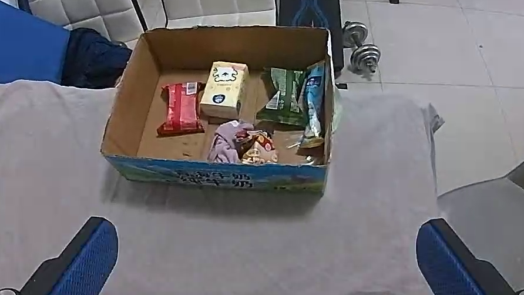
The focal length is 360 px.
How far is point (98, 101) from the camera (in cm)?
67.2
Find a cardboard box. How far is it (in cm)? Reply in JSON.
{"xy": [165, 56], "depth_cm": 65.9}
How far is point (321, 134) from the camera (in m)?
0.558
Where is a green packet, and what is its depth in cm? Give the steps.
Position in the image: (283, 109)
Endpoints: (280, 123), (288, 69)
Span in the image = √((288 - 280)² + (123 - 69)²) = 55 px
True span ≈ 9.4 cm
Distance from the camera = focal length × true span / span in the image = 360 × 9.4 / 55 = 61.5 cm
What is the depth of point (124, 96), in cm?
55.8
